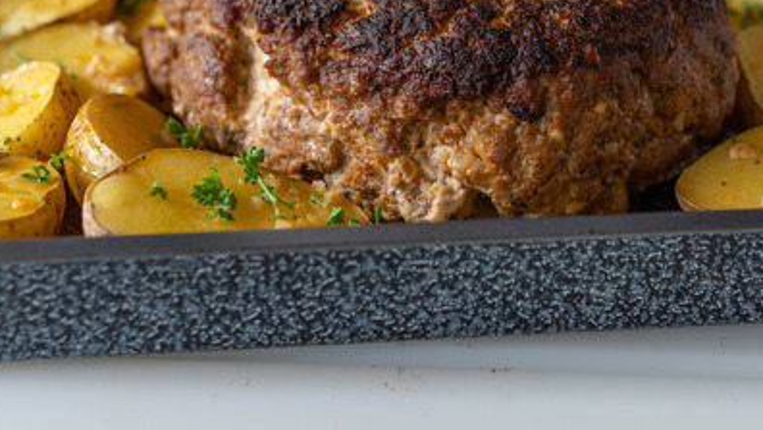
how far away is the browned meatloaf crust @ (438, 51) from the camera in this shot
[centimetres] 49.2 cm
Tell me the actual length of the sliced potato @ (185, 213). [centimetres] 7.7 cm
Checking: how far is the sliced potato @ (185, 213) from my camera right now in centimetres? 47.9 cm
